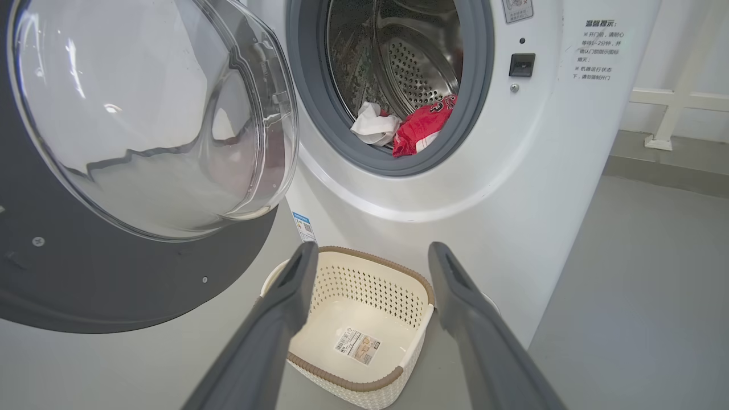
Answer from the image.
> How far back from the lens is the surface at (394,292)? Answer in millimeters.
514 millimeters
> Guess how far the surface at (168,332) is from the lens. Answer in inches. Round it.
23 inches
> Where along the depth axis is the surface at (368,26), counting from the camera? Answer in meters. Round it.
0.57 meters
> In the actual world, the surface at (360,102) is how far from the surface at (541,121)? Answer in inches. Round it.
14 inches
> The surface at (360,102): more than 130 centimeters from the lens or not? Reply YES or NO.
NO
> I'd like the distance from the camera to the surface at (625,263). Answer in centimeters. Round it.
56 centimeters
